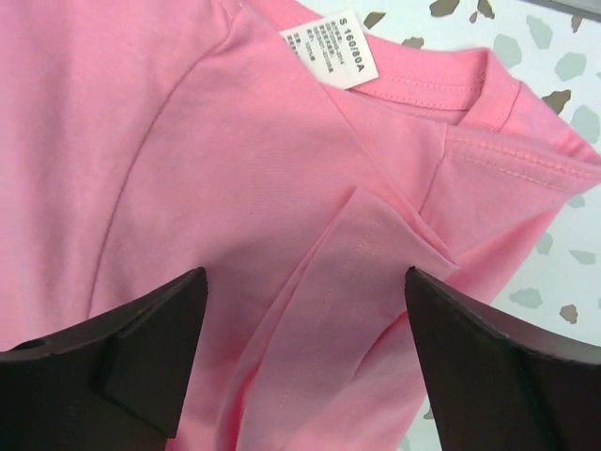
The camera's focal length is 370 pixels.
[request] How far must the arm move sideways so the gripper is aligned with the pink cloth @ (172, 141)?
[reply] 0.055 metres to the left
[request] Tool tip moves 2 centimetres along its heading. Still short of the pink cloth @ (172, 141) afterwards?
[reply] yes
